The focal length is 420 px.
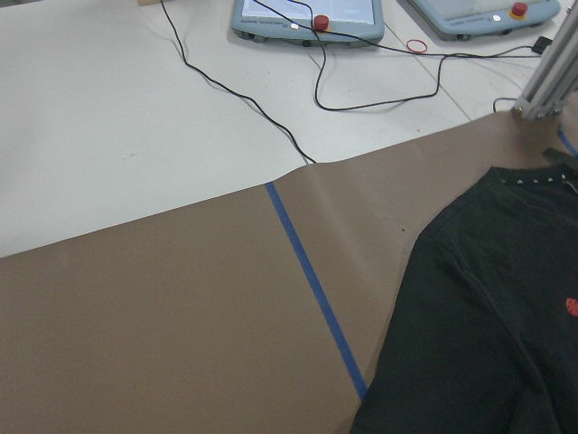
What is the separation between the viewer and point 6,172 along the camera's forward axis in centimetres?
63.1

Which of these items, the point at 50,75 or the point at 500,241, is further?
the point at 50,75

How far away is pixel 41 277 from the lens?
435 millimetres

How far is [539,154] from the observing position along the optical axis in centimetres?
56.3

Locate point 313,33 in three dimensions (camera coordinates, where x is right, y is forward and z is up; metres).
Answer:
(0.047, 0.807, 0.358)

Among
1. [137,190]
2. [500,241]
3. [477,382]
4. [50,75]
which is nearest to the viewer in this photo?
[477,382]

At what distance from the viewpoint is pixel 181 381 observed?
38.8cm

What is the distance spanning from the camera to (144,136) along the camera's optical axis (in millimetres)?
683

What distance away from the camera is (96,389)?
380 millimetres

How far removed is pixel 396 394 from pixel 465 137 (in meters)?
0.358

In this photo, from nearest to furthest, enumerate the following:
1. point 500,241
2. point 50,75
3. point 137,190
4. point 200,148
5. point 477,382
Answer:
1. point 477,382
2. point 500,241
3. point 137,190
4. point 200,148
5. point 50,75

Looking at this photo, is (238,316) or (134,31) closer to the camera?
(238,316)

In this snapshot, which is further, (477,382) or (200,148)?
(200,148)

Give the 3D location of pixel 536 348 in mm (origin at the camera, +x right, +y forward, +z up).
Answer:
(245, 414, -128)

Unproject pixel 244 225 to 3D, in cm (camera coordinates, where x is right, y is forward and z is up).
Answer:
(-5.2, 48.1, -0.7)

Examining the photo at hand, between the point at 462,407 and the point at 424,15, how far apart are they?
0.799 meters

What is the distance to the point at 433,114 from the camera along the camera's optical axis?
0.750 metres

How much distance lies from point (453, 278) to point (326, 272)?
0.137 metres

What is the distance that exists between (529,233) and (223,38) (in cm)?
65.6

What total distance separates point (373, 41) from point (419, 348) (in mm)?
636

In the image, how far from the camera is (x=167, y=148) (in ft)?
2.206

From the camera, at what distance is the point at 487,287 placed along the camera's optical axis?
451 mm

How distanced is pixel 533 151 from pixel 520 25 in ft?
1.521
